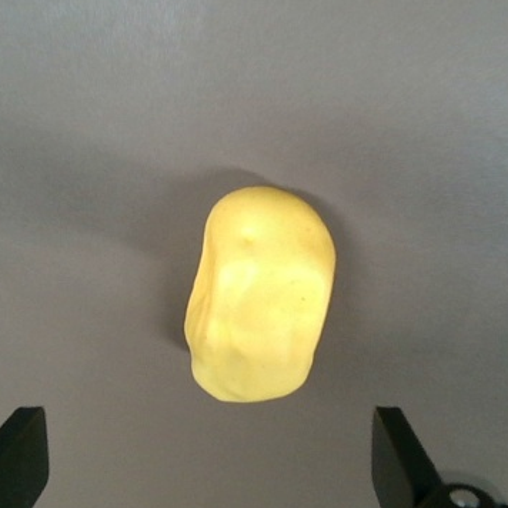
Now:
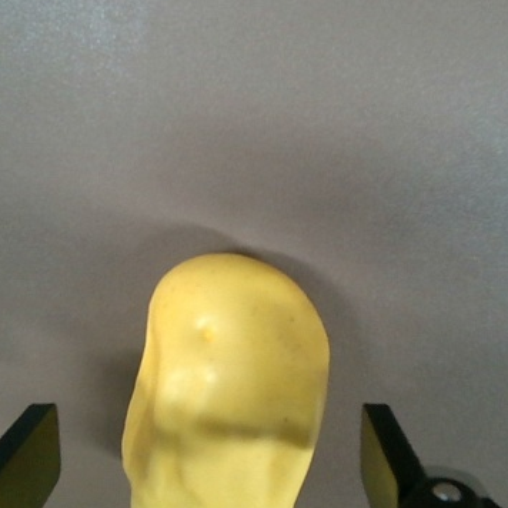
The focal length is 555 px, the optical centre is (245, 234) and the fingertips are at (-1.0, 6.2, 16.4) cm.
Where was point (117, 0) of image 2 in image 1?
[184, 2]
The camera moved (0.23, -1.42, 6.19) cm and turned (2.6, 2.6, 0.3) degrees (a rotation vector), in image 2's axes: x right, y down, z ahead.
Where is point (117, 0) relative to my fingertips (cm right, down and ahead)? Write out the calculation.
Same point in image 1: (184, 2)
Lens distortion: small
Without the rotation = (184, 2) rotated by (-2.6, -2.6, -0.3) degrees = (159, 30)
Shift in x = 159 - 117 = 42 px
Pixels from centre = 159 - 245 = -86 px
Depth = (focal length * move right - pixels from centre * move ahead) / shift = (555 * 0.23 - (-86) * 6.19) / 42 = (127.65 - (-532.34)) / 42 = 659.99 / 42 = 15.7 cm
Right of the camera = (x - centre x) * depth / focal length = (117 - 245) * 15.7 / 555 = -3.6 cm
Down from the camera = (y - centre y) * depth / focal length = (0 - 234) * 15.7 / 555 = -6.6 cm
Offset = (right, down, depth) - fingertips = (-3.6, -6.6, 15.7) - (-1.0, 6.2, 16.4) = (-2.6, -12.8, -0.7) cm
Between the fingers? no
